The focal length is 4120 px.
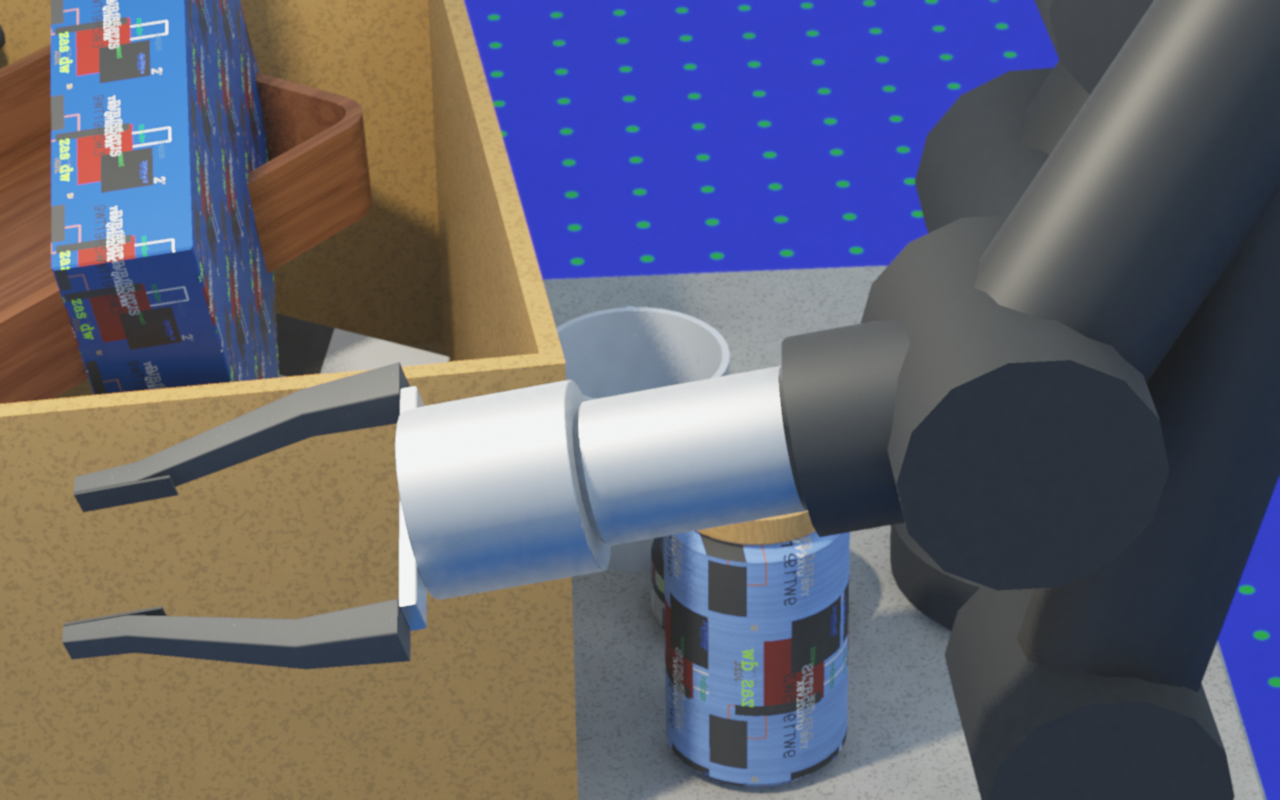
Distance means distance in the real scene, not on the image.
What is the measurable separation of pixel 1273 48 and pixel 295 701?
20.07 inches

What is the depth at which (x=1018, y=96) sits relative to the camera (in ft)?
5.679

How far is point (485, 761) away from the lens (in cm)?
163.8

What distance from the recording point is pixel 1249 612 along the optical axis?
2.988m

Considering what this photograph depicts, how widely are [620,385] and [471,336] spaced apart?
7.6 cm

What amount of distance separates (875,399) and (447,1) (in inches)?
20.90

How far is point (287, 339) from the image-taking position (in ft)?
6.005

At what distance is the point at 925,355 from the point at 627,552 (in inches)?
19.75

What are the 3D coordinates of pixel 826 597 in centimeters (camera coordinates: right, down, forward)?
(7.4, 7.9, 164.4)

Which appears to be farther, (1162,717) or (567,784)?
(567,784)

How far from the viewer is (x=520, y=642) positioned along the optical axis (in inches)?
63.41

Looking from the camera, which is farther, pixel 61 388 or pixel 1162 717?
pixel 61 388

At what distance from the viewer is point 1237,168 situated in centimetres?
131.1

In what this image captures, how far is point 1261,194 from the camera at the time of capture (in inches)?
52.09

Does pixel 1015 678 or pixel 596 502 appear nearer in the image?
pixel 596 502

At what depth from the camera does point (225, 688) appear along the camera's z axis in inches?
62.98

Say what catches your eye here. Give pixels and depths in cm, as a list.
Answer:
- jar [757, 649]: 164.3 cm

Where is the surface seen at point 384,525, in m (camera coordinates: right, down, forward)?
(-0.098, 0.048, 1.573)
